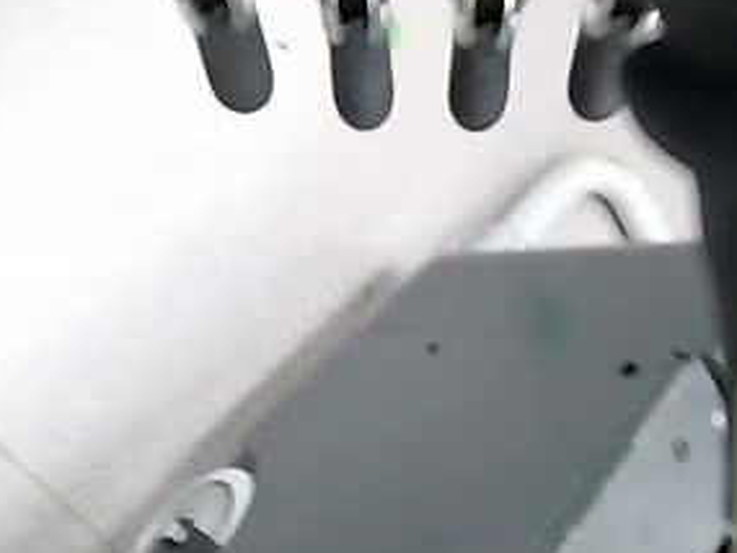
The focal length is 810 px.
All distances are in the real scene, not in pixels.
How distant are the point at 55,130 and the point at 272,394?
0.929 feet

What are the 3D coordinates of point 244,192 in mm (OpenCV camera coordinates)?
(-113, -74, 779)

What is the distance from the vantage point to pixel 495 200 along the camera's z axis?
0.921 meters

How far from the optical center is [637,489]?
15.08 inches

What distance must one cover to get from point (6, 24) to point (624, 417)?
1.891 ft

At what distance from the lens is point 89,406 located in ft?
2.267

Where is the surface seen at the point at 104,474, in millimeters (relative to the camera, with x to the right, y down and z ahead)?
(-220, 168, 689)

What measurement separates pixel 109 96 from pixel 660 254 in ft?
1.563

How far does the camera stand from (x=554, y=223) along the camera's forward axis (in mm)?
893

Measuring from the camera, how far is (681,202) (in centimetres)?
99.3

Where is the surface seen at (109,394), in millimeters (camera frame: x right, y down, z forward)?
(-216, 102, 700)

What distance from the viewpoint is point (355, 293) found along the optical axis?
32.31 inches

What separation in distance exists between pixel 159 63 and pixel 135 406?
0.982 ft

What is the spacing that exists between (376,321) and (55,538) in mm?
321

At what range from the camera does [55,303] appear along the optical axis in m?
0.691

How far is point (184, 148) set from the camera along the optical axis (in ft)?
2.484

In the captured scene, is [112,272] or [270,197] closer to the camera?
[112,272]

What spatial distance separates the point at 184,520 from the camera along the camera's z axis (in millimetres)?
639

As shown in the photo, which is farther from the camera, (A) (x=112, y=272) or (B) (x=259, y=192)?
(B) (x=259, y=192)

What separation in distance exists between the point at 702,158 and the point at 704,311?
0.420 m
